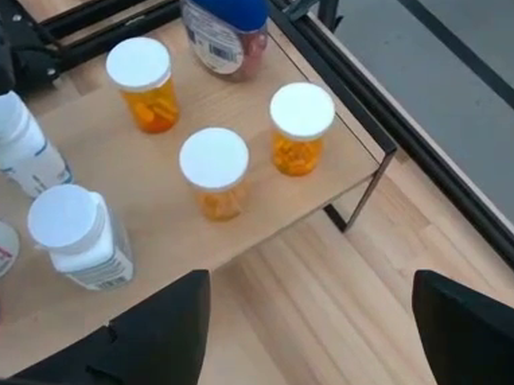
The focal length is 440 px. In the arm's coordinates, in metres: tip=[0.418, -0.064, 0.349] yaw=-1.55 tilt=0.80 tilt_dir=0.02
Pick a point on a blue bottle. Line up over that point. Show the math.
Blue bottle: pixel (222, 15)
Where the gripper would land: (284, 382)
Error right in the picture ≈ -0.050 m
Error up in the picture ≈ 0.239 m
Picture right, in the arm's axes = (cos(yaw), sin(yaw)) = (cos(-1.55), sin(-1.55)) = (0.021, -1.000)
Picture up, in the arm's axes = (-sin(yaw), cos(yaw)) = (1.000, 0.021)
Move = error right · picture right + error up · picture up = -0.050 · (0.021, -1.000) + 0.239 · (1.000, 0.021) = (0.238, 0.055) m
Goal = tip + move = (0.418, -0.064) + (0.238, 0.055) = (0.656, -0.009) m
Distance to move = √(0.238² + 0.055²) = 0.244 m
Lined up to begin with (within 0.02 m)? 0.244 ≥ 0.02, so no
